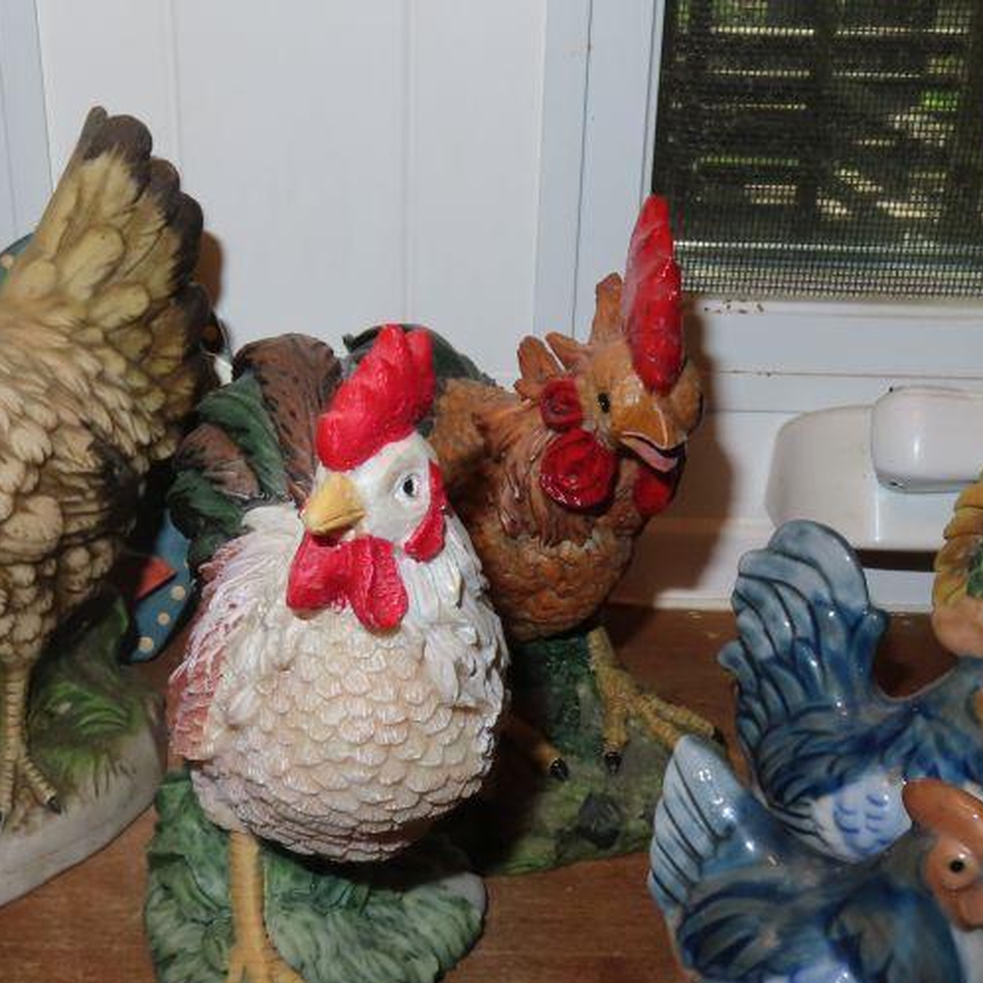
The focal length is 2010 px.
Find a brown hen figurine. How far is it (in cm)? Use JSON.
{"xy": [583, 470], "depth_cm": 51.8}
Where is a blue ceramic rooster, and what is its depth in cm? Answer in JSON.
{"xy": [830, 932], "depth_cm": 45.6}
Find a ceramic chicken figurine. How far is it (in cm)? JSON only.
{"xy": [322, 758], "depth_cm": 42.8}
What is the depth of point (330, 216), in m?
0.625
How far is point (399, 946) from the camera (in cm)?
50.8
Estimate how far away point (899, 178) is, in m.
0.643
